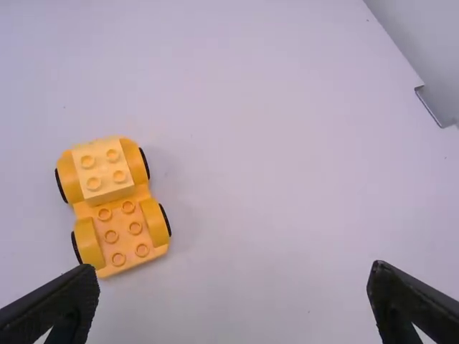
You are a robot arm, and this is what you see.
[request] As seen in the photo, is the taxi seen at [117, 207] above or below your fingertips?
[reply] Above.
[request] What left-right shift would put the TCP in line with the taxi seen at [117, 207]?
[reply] 0.079 metres to the left.
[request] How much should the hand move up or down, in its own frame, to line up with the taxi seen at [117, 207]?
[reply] 0.032 metres down.
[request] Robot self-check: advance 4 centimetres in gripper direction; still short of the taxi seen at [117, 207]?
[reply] Yes.
